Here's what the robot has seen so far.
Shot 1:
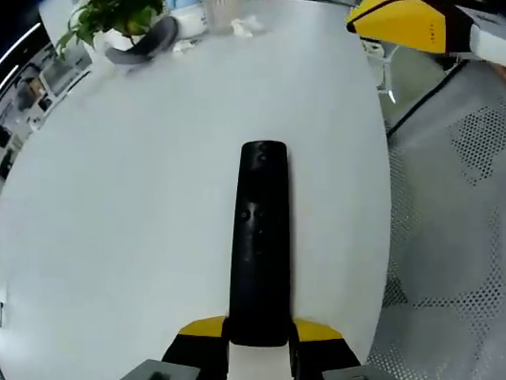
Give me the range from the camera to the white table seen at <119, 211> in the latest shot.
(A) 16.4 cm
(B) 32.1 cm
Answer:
(A)
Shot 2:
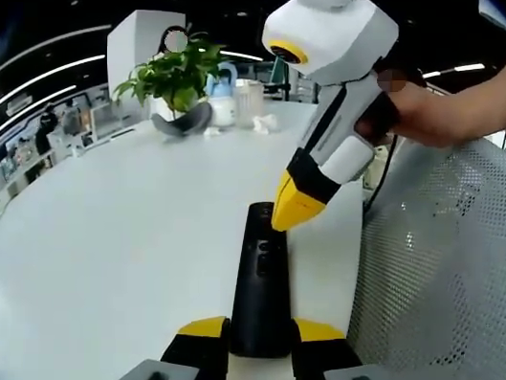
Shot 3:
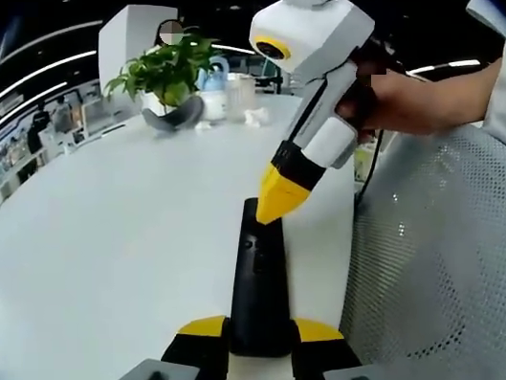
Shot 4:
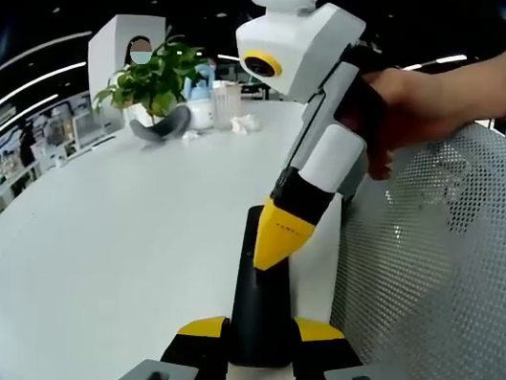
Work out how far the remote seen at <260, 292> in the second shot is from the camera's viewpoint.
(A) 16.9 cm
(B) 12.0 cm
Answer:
(B)
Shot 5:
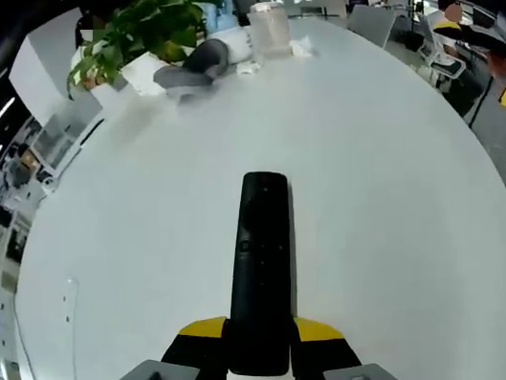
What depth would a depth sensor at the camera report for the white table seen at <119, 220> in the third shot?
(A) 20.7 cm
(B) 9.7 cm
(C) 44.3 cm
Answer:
(A)
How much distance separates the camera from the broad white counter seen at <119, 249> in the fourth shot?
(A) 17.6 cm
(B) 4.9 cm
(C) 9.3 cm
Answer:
(A)
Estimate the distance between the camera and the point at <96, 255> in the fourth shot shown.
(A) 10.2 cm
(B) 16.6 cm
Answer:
(B)
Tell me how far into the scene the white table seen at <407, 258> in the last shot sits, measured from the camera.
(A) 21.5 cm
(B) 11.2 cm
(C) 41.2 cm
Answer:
(B)
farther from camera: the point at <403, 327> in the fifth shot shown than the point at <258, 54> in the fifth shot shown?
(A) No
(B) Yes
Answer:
(A)
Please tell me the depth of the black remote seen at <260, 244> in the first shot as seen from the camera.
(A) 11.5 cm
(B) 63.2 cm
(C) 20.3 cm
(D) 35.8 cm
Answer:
(A)
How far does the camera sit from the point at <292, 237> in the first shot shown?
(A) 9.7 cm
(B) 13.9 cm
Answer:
(B)
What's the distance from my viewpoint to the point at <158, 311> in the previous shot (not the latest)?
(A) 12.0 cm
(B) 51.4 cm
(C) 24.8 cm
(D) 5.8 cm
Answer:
(A)
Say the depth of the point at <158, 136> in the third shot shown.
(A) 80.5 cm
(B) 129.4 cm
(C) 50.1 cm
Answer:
(C)
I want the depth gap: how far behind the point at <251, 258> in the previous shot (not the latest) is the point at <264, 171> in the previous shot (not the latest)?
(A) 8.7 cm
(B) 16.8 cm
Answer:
(B)
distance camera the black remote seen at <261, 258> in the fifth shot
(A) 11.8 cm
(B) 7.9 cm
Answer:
(A)
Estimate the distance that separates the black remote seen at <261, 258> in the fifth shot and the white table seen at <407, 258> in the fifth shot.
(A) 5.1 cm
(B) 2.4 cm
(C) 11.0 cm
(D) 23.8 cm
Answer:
(C)
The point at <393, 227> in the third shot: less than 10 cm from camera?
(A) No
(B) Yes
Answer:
(A)
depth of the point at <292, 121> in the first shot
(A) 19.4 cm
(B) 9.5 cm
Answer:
(A)
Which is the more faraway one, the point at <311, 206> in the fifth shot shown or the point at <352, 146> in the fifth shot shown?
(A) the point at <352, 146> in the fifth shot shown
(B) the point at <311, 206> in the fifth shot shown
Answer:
(A)
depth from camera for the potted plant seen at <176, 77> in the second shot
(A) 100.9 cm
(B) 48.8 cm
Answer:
(B)
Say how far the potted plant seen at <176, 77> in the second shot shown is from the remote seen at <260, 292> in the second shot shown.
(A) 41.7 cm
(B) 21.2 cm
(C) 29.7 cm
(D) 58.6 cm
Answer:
(D)
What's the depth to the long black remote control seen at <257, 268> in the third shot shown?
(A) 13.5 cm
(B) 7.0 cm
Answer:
(A)
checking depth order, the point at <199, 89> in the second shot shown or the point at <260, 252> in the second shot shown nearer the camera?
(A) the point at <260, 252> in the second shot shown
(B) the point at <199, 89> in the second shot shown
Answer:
(A)
